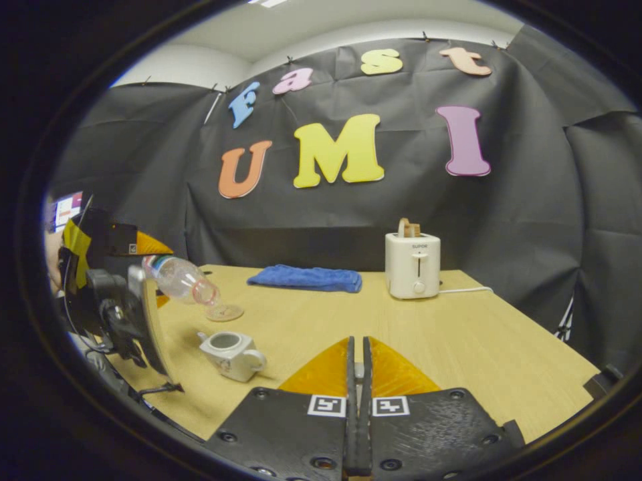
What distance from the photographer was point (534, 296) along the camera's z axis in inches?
16.08

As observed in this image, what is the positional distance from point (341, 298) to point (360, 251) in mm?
268

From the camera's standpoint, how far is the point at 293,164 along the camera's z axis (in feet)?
2.729

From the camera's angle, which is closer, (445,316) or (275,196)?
(445,316)

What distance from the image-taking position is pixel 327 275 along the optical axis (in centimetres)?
67.8

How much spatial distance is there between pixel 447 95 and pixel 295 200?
0.772m

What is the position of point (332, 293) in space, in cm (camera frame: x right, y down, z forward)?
(2.7, 16.6, 57.1)

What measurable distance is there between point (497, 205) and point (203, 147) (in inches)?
59.51

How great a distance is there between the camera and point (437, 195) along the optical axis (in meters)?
0.595

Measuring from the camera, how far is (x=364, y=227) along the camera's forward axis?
72.1 centimetres

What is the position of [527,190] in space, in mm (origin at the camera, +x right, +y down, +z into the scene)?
(650, -198, 422)

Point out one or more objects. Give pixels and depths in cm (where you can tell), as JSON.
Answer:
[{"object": "toaster", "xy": [412, 265], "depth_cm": 45.5}, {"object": "teapot", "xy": [231, 353], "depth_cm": 20.2}, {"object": "bottle", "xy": [181, 284]}, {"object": "folded blue cloth", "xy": [307, 278], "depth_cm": 65.6}]

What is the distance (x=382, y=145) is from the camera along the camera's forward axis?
664mm

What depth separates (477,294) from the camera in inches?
16.57

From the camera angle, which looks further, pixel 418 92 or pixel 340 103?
pixel 340 103

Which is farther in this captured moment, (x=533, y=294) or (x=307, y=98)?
(x=307, y=98)

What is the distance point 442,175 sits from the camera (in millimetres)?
571

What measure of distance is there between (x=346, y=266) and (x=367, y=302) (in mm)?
305
